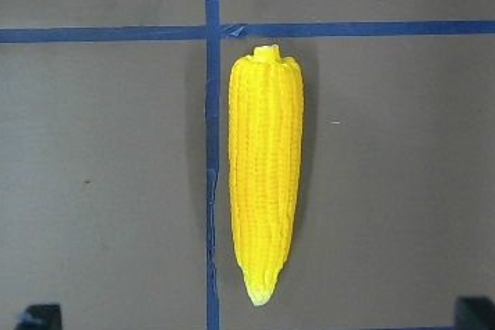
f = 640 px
What's the end-to-end length of the corn in m?
0.189
The corn — how wide is it in reality in m?
0.048
